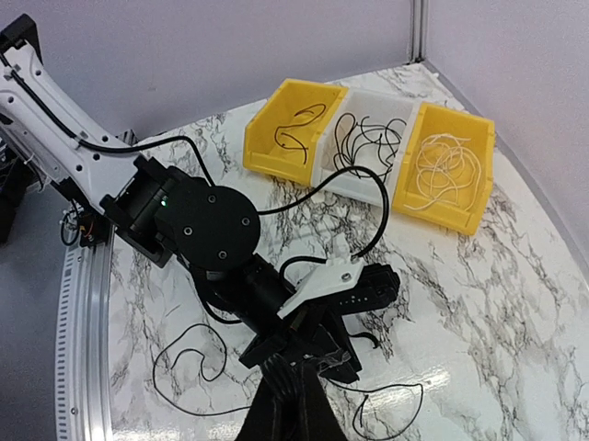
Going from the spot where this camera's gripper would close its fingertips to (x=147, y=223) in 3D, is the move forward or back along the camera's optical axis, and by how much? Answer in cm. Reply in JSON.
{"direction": "forward", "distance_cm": 16.0}

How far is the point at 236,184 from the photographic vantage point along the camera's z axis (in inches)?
20.61

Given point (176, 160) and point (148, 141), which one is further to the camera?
point (148, 141)

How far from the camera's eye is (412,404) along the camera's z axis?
295mm

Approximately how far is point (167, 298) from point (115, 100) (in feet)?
1.578

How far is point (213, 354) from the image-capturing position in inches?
14.67

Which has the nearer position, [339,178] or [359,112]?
[339,178]

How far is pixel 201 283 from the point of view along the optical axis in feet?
0.893

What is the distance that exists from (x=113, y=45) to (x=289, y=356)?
2.133 feet

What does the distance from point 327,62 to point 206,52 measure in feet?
0.898

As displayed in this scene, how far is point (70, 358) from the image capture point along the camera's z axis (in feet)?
1.302

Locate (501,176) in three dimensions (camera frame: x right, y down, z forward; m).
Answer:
(0.347, -0.067, 0.431)

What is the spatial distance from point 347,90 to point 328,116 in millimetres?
75

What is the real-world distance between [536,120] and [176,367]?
64.5 cm

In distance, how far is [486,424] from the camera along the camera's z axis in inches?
10.20

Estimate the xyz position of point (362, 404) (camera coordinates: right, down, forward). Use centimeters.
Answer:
(8.4, 21.0, 30.8)

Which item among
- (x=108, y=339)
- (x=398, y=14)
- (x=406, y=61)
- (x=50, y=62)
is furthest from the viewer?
(x=406, y=61)

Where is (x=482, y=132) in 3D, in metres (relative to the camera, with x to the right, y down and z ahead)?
(0.293, -0.128, 0.402)

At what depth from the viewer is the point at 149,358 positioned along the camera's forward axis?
0.381 meters

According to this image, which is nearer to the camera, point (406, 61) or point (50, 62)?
point (50, 62)

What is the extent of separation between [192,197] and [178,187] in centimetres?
1.3

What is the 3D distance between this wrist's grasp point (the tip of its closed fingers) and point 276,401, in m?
0.024

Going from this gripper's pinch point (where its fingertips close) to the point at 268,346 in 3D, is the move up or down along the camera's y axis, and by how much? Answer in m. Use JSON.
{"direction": "down", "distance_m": 0.051}

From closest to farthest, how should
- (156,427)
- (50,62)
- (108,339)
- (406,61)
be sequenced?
(156,427) → (108,339) → (50,62) → (406,61)

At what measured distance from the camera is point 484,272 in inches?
14.16

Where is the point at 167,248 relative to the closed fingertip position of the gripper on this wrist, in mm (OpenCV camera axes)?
(-102, -26, 161)

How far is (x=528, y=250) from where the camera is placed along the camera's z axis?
358 mm
